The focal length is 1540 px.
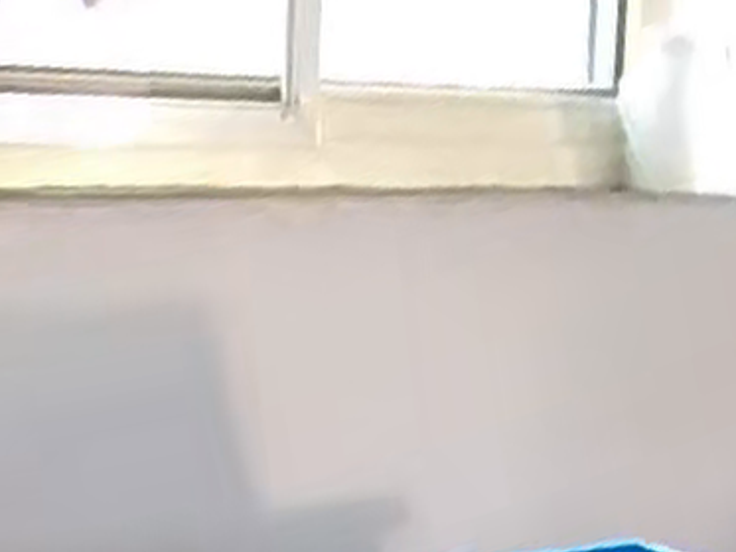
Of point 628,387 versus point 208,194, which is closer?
point 208,194

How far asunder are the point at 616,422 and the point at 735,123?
0.384m

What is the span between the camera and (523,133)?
1580mm

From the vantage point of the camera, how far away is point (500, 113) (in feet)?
5.160

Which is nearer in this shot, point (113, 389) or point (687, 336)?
point (113, 389)

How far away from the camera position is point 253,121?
139.3cm

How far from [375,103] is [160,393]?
0.406m

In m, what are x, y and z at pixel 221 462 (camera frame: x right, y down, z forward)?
(-0.118, 0.151, 1.238)

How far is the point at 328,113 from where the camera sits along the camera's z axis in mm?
1420

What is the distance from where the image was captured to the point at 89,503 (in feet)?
3.937

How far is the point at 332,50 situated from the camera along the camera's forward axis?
148.4 centimetres

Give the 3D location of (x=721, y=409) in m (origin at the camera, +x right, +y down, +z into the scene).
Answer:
(0.358, 0.137, 1.627)

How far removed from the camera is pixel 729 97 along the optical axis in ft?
5.725

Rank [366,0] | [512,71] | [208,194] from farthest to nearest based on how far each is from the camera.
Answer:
[512,71]
[366,0]
[208,194]

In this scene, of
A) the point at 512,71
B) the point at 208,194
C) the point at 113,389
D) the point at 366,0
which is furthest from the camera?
the point at 512,71

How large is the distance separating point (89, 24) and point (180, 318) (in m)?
0.244

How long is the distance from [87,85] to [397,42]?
1.241 ft

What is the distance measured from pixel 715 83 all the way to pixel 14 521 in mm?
935

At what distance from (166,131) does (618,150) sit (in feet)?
1.838

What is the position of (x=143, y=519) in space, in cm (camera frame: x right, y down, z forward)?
(-18.0, 19.6, 122.6)

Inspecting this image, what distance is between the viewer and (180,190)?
4.301ft

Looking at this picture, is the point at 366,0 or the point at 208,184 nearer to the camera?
the point at 208,184

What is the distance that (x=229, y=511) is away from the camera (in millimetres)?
1256
